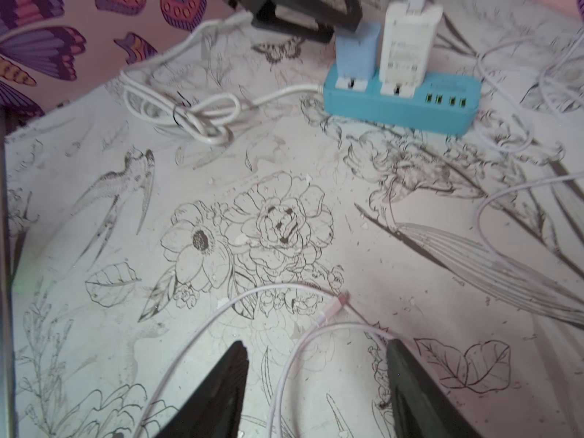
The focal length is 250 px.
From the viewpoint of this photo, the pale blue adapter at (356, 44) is 9 inches away.
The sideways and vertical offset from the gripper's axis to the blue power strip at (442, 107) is 5 inches right and 3 inches up.
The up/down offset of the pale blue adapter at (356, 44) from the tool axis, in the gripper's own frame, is 5 inches up.
